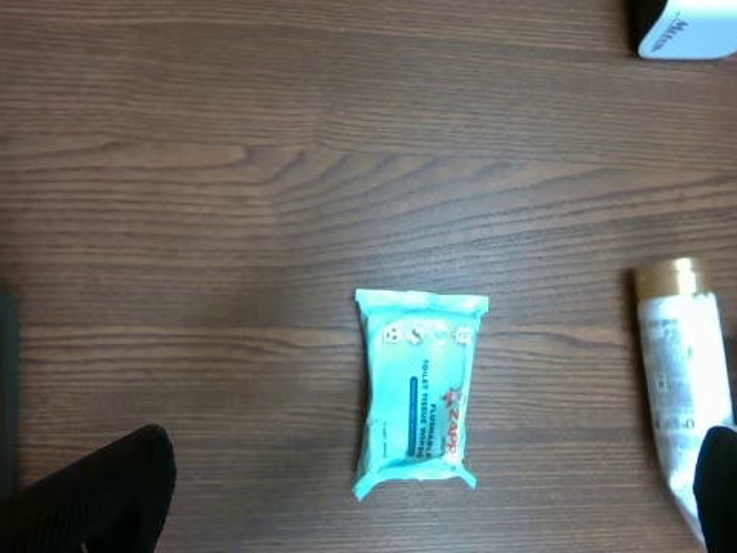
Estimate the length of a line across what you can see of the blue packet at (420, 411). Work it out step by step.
Actual span ≈ 11.8 cm
Endpoints: (420, 480), (421, 293)
Span in pixels = sqrt((421 - 420)^2 + (480 - 293)^2) = 187 px
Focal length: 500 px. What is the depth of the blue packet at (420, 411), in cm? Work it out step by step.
Distance from the camera = focal length * actual span / span in pixels = 500 * 11.8 / 187 = 31.6 cm
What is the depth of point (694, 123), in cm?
39.0
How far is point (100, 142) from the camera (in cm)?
32.5
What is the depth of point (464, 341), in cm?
32.1
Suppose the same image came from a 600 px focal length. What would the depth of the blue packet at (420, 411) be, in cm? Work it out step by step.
Distance from the camera = focal length * actual span / span in pixels = 600 * 11.8 / 187 = 37.9 cm
